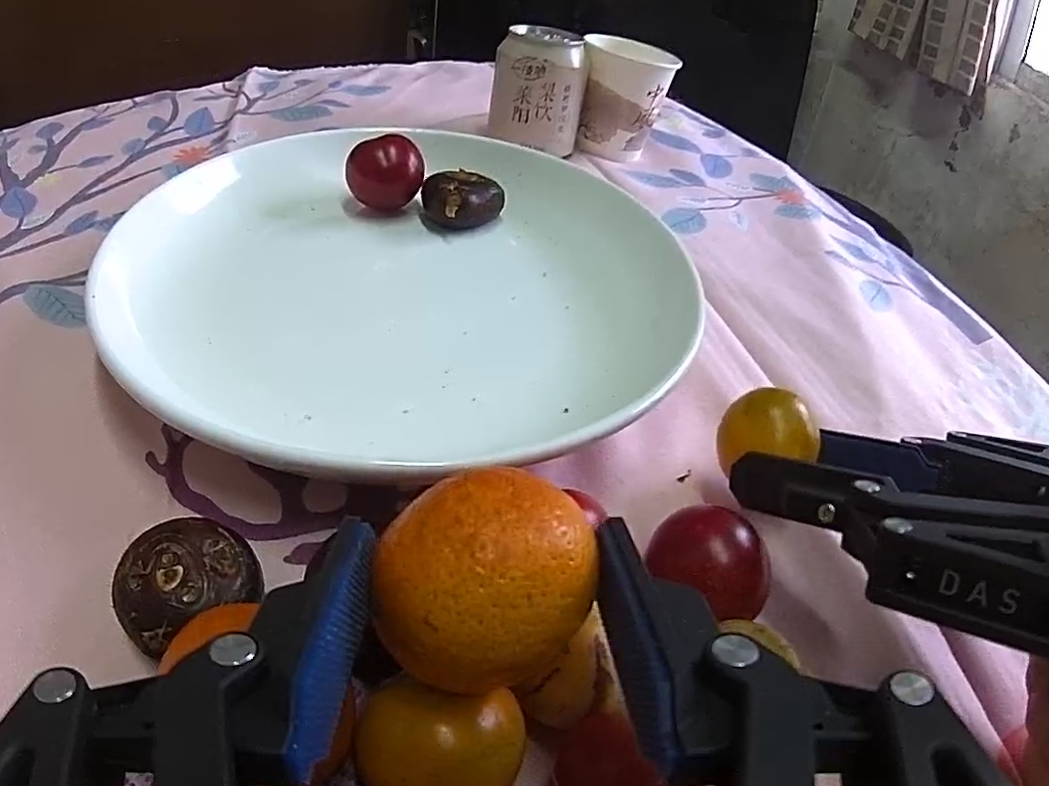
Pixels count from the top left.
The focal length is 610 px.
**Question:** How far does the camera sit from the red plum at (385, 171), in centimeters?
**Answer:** Roughly 30 centimeters.

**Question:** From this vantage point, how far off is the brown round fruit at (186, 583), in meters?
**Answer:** Roughly 0.14 meters.

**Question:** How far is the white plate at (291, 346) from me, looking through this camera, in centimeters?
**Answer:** Roughly 23 centimeters.

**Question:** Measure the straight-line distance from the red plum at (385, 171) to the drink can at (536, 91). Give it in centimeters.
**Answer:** Roughly 15 centimeters.

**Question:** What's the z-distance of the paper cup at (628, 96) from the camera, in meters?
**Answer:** Roughly 0.39 meters.

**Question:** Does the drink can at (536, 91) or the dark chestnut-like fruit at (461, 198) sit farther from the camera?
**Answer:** The drink can.

